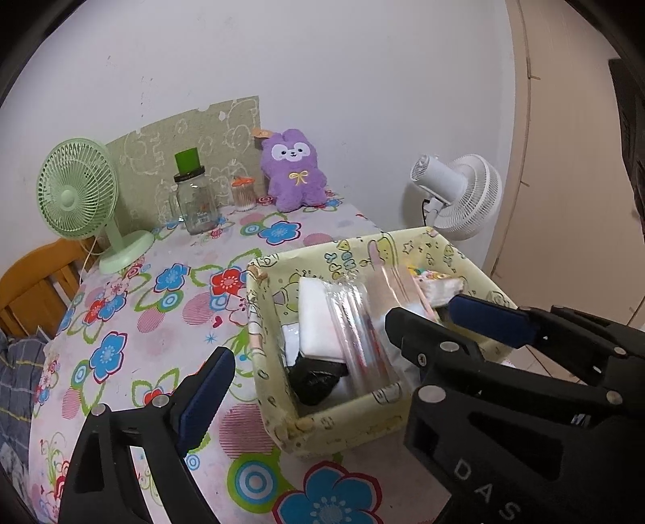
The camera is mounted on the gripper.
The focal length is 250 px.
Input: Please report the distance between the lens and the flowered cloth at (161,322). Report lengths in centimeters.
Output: 29.2 cm.
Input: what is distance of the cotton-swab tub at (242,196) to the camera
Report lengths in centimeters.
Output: 54.0 cm.
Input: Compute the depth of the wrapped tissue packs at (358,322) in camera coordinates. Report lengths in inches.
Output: 7.1 in.
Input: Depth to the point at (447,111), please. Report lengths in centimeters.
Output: 63.3 cm.
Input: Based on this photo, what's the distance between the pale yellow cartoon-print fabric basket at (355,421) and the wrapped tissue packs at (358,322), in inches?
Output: 3.3 in.
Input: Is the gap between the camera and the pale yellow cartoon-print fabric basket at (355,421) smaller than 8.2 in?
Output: Yes.
